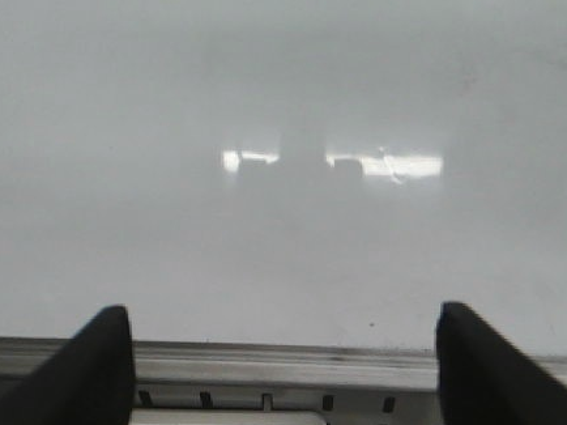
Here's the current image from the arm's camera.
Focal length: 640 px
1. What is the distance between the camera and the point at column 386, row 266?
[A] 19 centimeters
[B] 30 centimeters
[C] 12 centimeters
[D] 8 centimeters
[B] 30 centimeters
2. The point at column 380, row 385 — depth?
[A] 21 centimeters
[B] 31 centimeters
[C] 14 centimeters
[B] 31 centimeters
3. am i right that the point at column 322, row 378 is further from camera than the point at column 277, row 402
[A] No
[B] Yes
[A] No
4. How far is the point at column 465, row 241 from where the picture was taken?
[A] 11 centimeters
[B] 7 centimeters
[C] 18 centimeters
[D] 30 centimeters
[D] 30 centimeters
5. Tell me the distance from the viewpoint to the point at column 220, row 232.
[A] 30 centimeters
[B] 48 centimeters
[A] 30 centimeters
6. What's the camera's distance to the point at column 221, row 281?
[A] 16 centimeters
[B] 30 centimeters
[B] 30 centimeters
